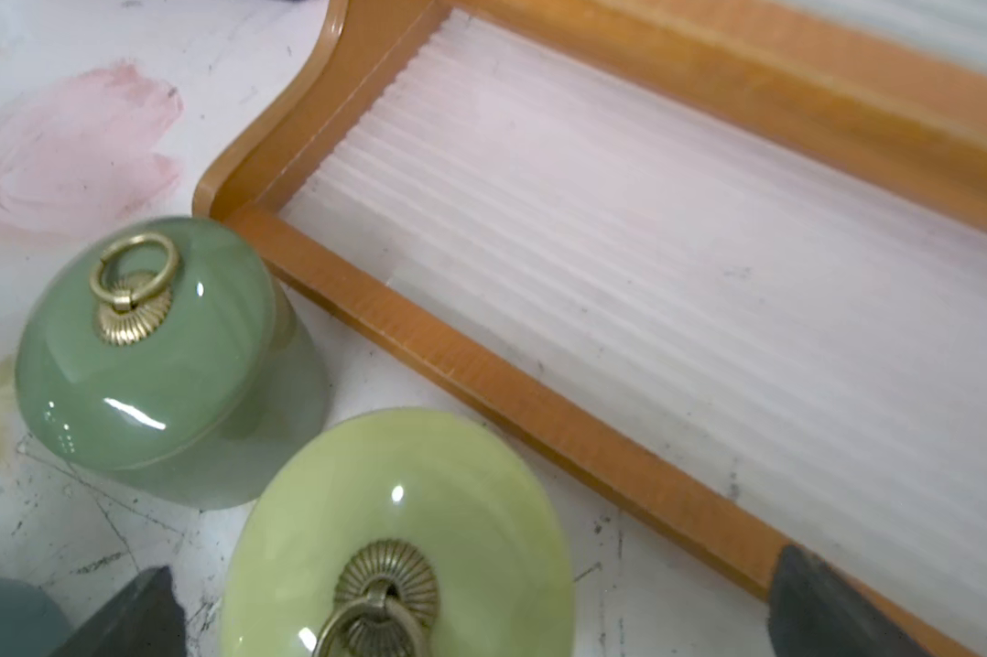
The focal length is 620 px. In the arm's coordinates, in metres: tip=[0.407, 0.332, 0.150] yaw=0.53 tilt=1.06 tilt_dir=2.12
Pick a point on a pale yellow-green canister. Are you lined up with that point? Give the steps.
Pale yellow-green canister: pixel (402, 585)
Where the gripper would land if lowered straight down: (479, 621)
Error right in the picture: about -0.016 m
Error up in the picture: about 0.006 m
Picture right, in the arm's axes = (cos(yaw), sin(yaw)) = (cos(0.53), sin(0.53)) = (0.863, 0.506)
Picture up, in the arm's axes = (-sin(yaw), cos(yaw)) = (-0.506, 0.863)
Move = error right * picture right + error up * picture up = -0.016 * (0.863, 0.506) + 0.006 * (-0.506, 0.863) = (-0.017, -0.003) m
Goal = tip + move = (0.407, 0.332) + (-0.017, -0.003) = (0.390, 0.329) m
Distance to move = sqrt((-0.017)^2 + (-0.003)^2) = 0.017 m
Lined up (within 0.02 m)? 0.017 < 0.02, so yes
